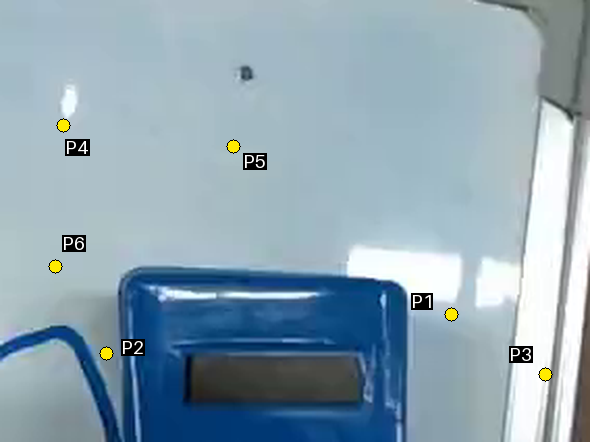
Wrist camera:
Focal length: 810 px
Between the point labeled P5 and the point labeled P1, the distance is 68 mm.
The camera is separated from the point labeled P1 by 197 mm.
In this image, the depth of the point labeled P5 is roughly 199 mm.
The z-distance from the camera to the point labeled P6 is 192 mm.
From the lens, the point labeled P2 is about 190 mm away.
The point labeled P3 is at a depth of 195 mm.
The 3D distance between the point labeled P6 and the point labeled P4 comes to 34 mm.
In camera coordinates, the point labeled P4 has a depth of 197 mm.
